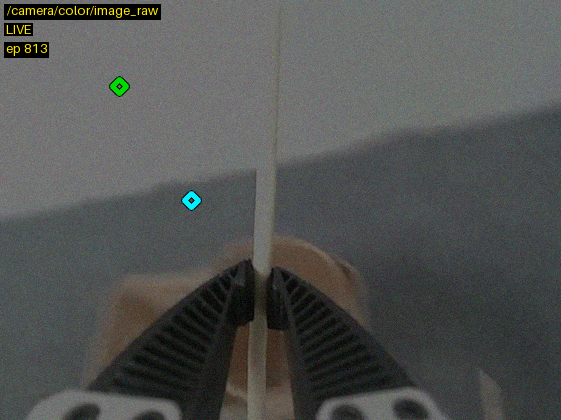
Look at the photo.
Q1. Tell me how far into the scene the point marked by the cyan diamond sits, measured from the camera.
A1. The point marked by the cyan diamond sits about 52 cm away.

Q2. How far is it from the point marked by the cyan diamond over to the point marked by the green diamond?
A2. They're about 16 cm apart.

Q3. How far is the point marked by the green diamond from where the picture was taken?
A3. About 41 cm from the camera.

